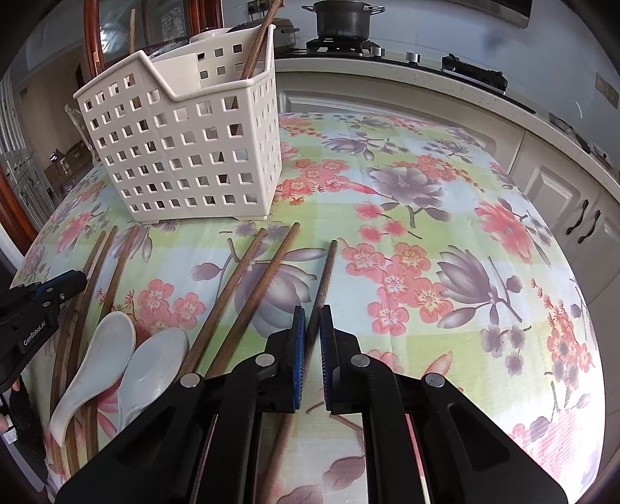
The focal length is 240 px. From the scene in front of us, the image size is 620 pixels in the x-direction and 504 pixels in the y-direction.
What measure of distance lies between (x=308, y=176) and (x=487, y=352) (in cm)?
21.3

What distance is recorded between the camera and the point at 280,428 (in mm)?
95

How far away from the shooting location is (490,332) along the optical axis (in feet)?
0.391

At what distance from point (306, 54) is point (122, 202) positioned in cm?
73.4

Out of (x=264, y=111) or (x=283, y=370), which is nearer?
(x=283, y=370)

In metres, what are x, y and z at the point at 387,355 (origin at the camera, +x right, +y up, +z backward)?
(0.041, -0.054, -0.118)

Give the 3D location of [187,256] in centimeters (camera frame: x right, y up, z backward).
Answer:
(-9.5, 0.0, -16.6)

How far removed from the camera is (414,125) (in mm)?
347

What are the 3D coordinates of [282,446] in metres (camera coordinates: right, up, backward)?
(-0.014, -0.092, -0.088)

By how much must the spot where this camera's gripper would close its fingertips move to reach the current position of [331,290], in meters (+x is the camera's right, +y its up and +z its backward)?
(0.011, 0.015, -0.016)

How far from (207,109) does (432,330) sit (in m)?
0.190

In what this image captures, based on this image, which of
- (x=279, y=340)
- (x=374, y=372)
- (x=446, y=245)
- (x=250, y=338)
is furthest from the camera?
(x=446, y=245)

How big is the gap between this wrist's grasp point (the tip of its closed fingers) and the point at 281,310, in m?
0.021

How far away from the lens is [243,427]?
4.4 cm

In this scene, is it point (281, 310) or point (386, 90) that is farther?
point (386, 90)

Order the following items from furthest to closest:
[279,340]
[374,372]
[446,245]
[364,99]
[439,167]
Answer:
[364,99] > [439,167] > [446,245] > [279,340] > [374,372]

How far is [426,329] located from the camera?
0.126 metres

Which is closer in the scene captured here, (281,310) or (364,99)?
(281,310)

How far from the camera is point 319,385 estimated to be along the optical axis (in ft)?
0.359

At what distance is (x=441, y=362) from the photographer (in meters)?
0.112

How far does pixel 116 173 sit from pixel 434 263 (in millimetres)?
265

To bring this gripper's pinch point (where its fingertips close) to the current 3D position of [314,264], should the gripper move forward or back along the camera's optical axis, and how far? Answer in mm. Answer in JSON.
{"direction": "forward", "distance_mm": 29}

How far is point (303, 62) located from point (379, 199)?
544mm

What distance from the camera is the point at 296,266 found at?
6.21 inches

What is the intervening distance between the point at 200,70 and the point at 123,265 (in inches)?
7.23

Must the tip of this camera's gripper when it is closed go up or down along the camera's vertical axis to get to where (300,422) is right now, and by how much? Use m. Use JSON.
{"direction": "down", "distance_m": 0.045}

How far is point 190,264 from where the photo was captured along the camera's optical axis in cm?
16.1
